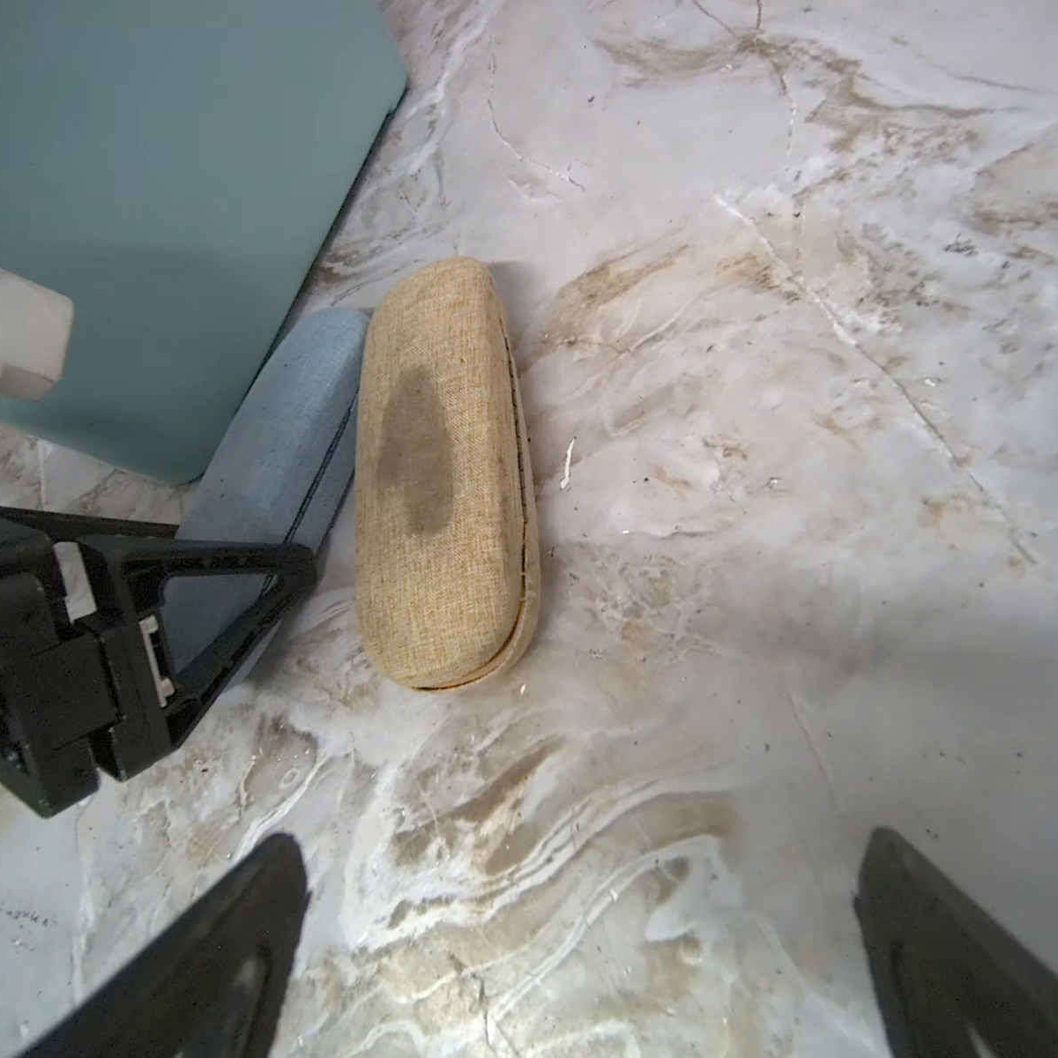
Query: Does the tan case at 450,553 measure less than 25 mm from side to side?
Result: no
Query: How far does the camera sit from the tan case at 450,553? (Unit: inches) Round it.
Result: 7
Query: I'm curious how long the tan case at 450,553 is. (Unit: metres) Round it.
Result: 0.15
